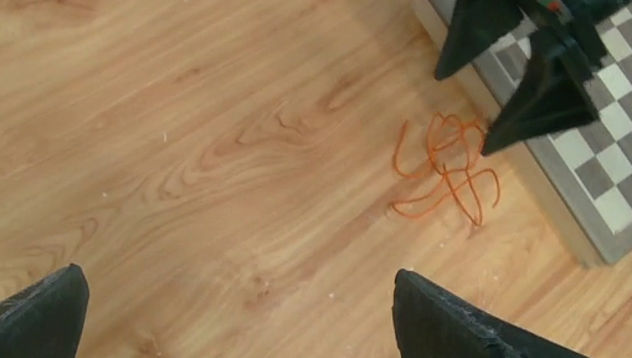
Tell me the distance between the camera and the point at column 308, row 223. Report lengths in metres. Answer: 0.421
At what distance from the camera does the point at column 118, row 356 appear, in metres? Answer: 0.341
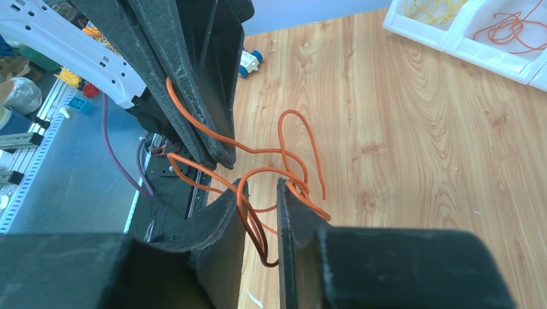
Tell me the distance between the camera and the point at column 207, row 44. Report lengths in metres. Answer: 0.115
At what distance from the camera does the point at column 96, row 239 appear, in metres? Answer: 0.033
